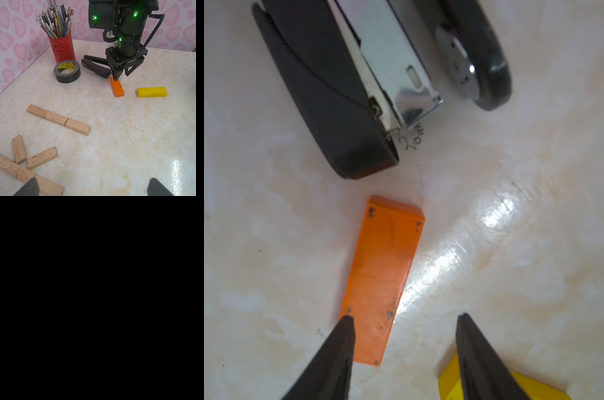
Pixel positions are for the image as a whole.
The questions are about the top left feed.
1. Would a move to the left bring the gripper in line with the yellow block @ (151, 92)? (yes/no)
no
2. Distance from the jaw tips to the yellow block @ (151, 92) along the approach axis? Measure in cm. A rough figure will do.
~33 cm
